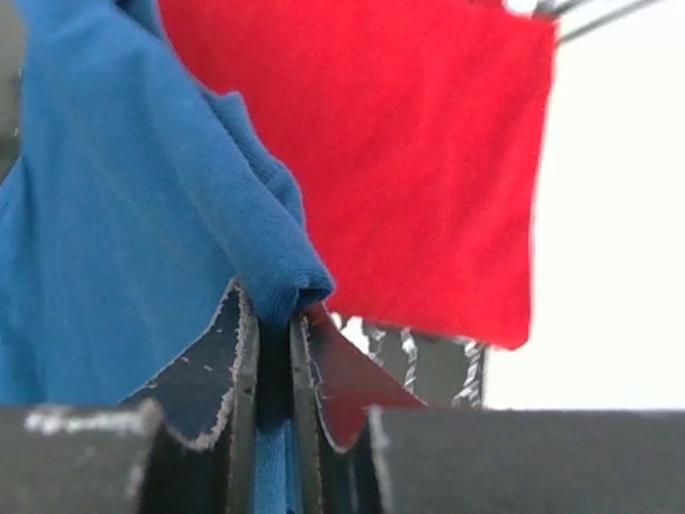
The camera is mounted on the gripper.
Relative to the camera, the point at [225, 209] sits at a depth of 5 in.
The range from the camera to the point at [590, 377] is 17 in.
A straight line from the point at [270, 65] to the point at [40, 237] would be 6 in long.
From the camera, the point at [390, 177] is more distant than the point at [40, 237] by 4 in.
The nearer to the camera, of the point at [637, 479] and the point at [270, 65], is the point at [637, 479].
